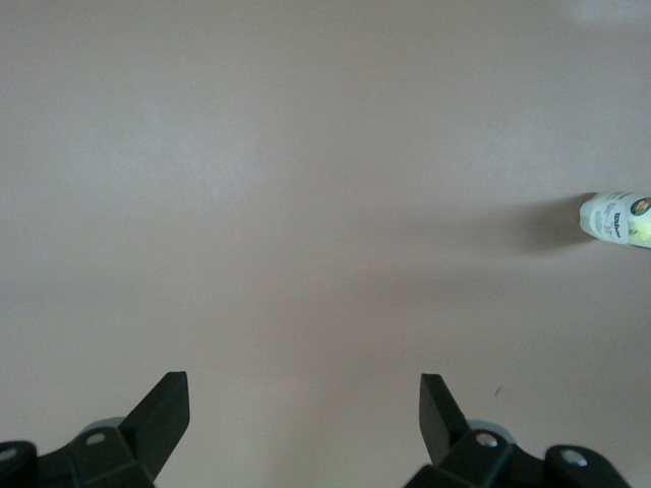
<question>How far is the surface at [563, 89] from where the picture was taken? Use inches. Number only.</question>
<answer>23.0</answer>
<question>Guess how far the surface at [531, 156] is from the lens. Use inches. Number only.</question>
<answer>23.5</answer>
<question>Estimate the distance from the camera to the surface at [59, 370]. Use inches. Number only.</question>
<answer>24.9</answer>
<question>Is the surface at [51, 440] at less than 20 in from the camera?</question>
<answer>No</answer>
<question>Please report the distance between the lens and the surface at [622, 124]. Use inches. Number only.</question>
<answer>23.3</answer>
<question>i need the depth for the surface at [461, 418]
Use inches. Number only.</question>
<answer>4.6</answer>
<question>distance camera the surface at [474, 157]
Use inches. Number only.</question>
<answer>23.5</answer>
